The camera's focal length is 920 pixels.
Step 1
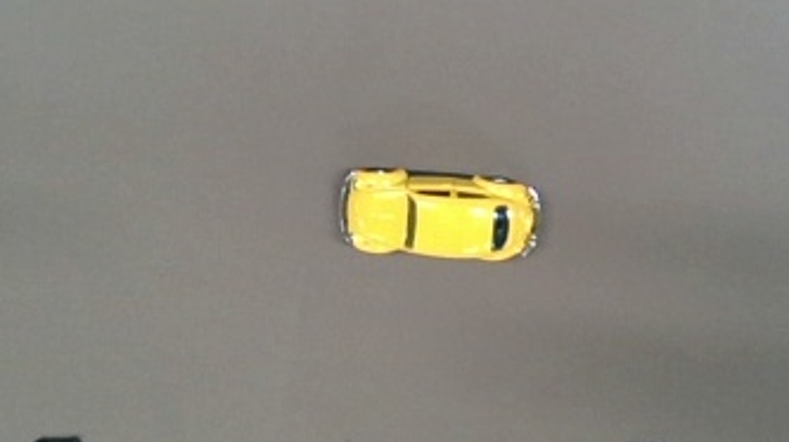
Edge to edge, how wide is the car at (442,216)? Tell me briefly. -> Around 4.5 cm across.
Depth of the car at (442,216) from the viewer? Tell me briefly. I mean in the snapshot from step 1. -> It's 50.1 cm away.
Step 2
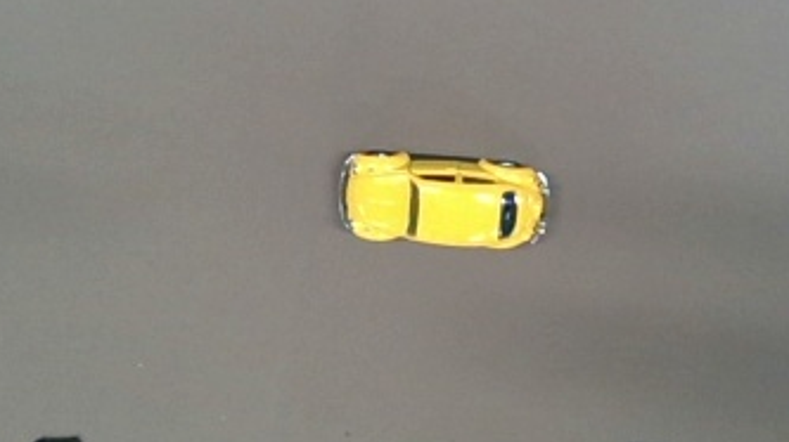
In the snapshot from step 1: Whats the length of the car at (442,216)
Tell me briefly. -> Around 11.2 cm, longest side.
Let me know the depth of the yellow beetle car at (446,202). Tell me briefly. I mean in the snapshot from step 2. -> About 47.4 cm from the camera.
